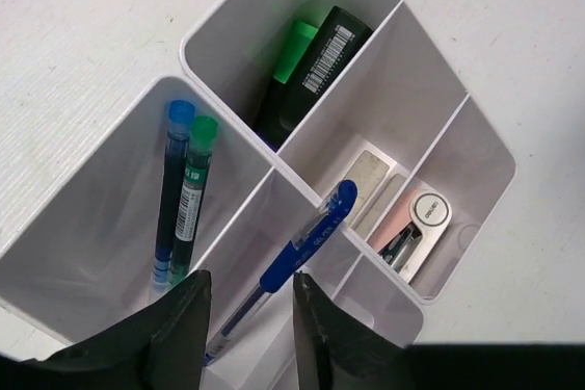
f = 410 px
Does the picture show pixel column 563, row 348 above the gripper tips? No.
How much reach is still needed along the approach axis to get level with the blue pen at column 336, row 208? 0.022 m.
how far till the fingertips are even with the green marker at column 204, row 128 0.046 m.
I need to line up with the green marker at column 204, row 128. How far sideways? Left by 0.017 m.
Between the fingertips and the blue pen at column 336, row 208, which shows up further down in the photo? The fingertips.
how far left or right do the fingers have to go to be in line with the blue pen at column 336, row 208 Right by 0.032 m.
